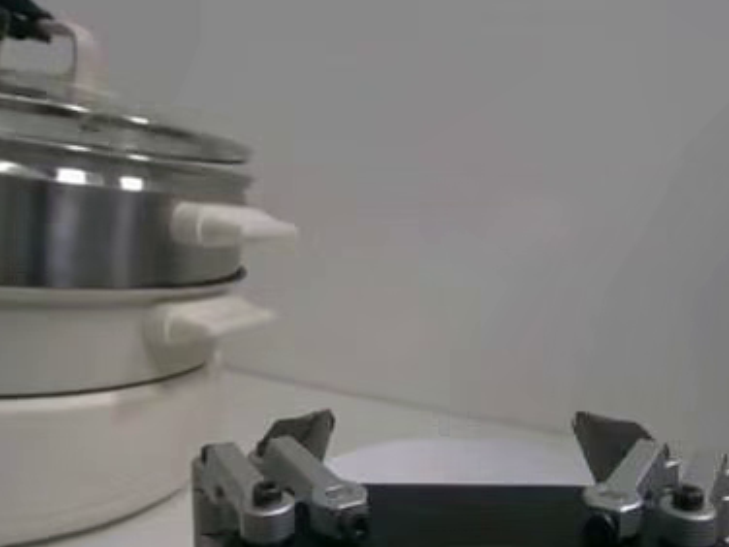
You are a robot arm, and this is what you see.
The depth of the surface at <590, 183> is 63.5 centimetres.
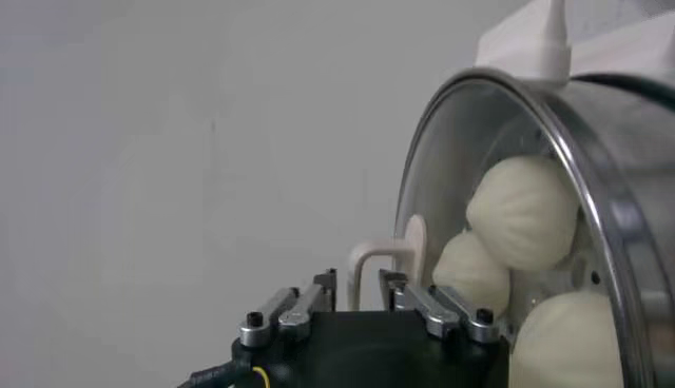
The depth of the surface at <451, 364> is 12.9 centimetres.
